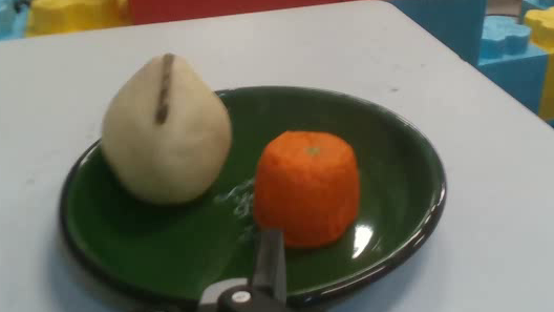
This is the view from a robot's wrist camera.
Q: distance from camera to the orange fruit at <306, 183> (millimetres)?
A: 346mm
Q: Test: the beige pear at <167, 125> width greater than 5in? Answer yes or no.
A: No
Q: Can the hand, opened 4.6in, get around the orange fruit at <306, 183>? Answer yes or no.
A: Yes
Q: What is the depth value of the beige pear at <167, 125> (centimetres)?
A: 35.9cm
